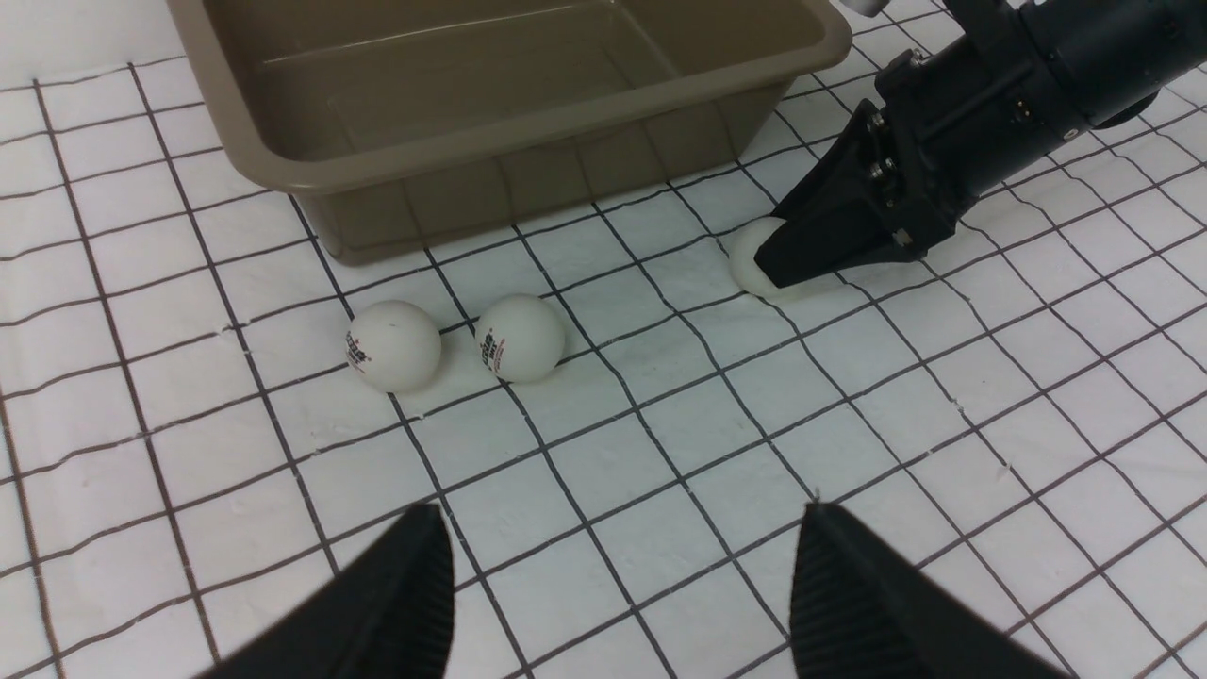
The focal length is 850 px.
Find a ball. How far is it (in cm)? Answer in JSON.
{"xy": [391, 338], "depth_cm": 35.7}
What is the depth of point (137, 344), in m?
0.382
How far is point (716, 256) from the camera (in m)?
0.460
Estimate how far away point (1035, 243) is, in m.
0.499
